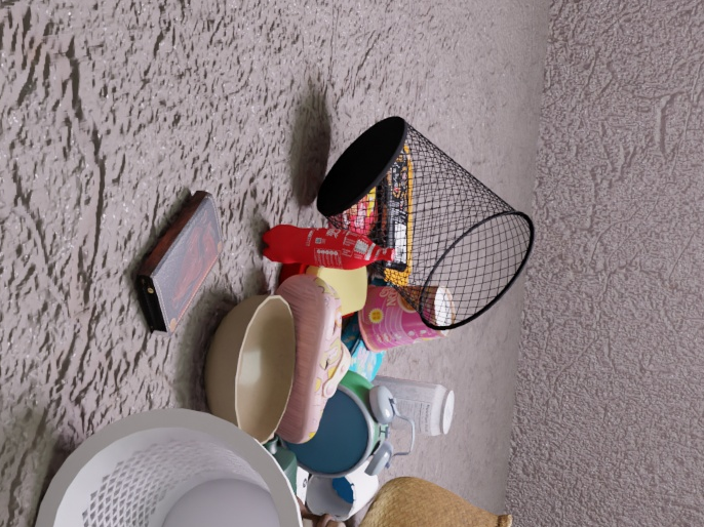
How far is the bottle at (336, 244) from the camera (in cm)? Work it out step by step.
Opposite edges: (262, 241), (394, 253)
Actual size parallel to the image plane ≈ 13.9 cm
Size in pixels = sqrt((394 - 262)^2 + (253 - 241)^2) = 133 px
Focal length ≈ 940 px
Depth = focal length * actual size / size in pixels = 940 * 13.9 / 133 = 98.2 cm
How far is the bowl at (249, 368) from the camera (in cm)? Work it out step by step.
Opposite edges: (278, 295), (257, 440)
Actual size parallel to the image plane ≈ 14.6 cm
Size in pixels = sqrt((278 - 257)^2 + (440 - 295)^2) = 147 px
Depth = focal length * actual size / size in pixels = 940 * 14.6 / 147 = 93.4 cm
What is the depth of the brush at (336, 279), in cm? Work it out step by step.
Opposite edges: (280, 280), (367, 284)
Actual size parallel to the image plane ≈ 10.5 cm
Size in pixels = sqrt((367 - 280)^2 + (284 - 280)^2) = 87 px
Depth = focal length * actual size / size in pixels = 940 * 10.5 / 87 = 113.4 cm
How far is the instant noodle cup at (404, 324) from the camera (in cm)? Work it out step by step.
Opposite edges: (360, 331), (446, 331)
Actual size parallel to the image plane ≈ 11.8 cm
Size in pixels = 446 - 360 = 86 px
Depth = focal length * actual size / size in pixels = 940 * 11.8 / 86 = 129.0 cm
